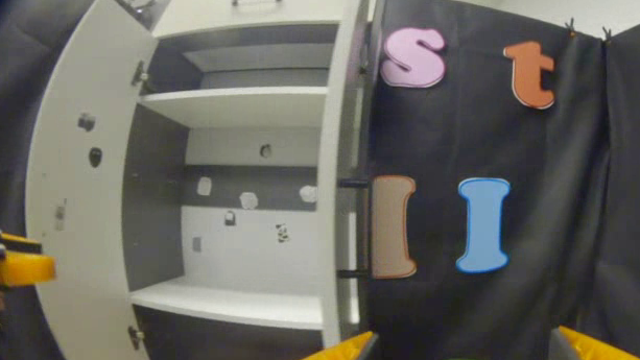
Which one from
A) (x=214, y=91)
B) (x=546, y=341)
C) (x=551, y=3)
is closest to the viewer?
(x=214, y=91)

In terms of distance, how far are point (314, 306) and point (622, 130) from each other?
1.096 meters

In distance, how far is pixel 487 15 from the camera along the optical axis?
912 mm

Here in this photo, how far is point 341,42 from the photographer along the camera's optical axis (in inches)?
12.57

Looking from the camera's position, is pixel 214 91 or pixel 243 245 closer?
pixel 214 91

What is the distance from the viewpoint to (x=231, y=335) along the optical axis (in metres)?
0.873

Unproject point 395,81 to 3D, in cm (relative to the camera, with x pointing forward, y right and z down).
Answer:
(91.8, 19.9, -32.3)

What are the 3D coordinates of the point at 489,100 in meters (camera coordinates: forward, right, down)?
(0.876, 0.483, -0.279)

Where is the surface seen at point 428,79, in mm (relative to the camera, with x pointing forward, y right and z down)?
(906, 297, -338)

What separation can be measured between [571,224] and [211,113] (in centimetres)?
107.3

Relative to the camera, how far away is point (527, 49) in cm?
87.5

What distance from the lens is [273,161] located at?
0.859 meters

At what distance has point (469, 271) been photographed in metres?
0.857

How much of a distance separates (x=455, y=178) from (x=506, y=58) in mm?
486

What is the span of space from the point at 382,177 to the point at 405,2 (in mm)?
669

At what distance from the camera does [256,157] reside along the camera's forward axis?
0.866 meters

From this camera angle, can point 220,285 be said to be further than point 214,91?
Yes

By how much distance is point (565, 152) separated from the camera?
2.690ft

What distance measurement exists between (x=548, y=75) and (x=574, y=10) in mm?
776

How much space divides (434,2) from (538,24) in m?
0.387

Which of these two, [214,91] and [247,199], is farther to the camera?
[247,199]

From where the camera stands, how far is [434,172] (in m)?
0.883

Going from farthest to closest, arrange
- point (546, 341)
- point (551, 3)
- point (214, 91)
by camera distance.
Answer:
point (551, 3), point (546, 341), point (214, 91)
